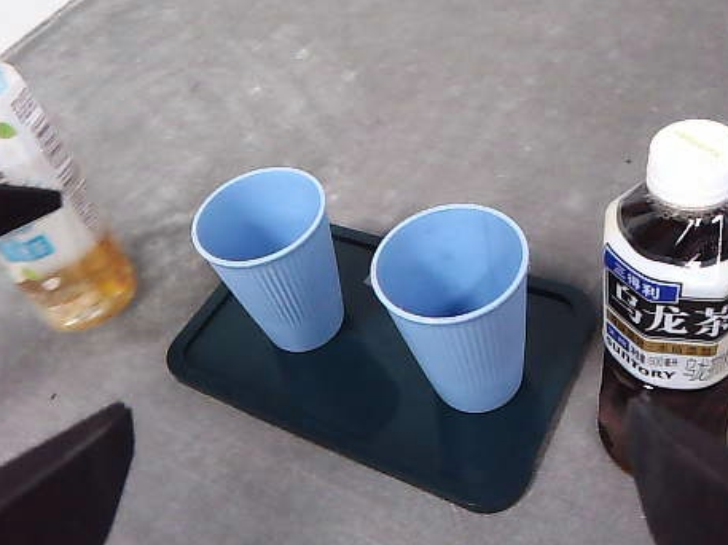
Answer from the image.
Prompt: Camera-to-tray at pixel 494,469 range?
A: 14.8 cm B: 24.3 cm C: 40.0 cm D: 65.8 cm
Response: C

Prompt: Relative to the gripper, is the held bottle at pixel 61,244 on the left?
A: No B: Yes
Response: B

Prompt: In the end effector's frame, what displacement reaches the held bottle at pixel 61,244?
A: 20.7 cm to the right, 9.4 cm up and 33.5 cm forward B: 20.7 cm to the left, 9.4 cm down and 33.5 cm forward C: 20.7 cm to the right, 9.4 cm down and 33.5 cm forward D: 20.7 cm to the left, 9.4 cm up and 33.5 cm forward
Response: B

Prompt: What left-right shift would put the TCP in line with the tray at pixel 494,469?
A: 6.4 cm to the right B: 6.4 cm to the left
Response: A

